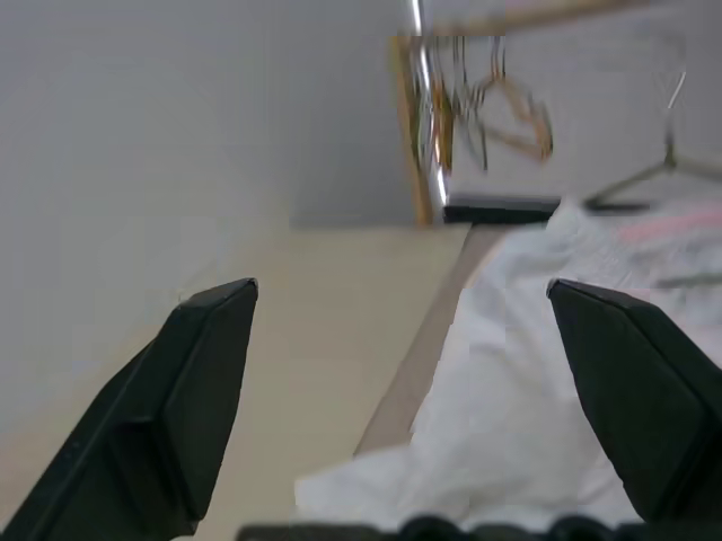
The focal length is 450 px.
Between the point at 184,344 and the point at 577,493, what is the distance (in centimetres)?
30.1

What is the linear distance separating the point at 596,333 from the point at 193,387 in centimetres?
7.5

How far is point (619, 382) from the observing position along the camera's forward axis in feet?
0.26

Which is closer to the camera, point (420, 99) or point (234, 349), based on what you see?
point (234, 349)

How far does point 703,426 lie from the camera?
61 millimetres

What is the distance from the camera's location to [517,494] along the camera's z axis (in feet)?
0.94

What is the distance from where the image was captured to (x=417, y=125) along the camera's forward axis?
0.73 m

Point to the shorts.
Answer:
[540, 440]

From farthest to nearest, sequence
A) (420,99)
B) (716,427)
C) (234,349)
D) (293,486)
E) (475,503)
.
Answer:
(420,99)
(293,486)
(475,503)
(234,349)
(716,427)

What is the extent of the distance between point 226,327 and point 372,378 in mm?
401

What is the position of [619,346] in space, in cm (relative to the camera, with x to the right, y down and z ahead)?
(4.7, 1.4, 7.9)

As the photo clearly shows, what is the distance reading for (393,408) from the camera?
418 mm

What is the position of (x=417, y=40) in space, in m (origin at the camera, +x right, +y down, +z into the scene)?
(0.098, -0.368, 0.719)

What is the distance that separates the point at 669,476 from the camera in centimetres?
6.7

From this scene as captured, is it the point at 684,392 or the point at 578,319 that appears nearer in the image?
the point at 684,392

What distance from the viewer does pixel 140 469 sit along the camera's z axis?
63mm

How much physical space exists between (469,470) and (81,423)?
0.29 m

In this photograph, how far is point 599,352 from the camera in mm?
86
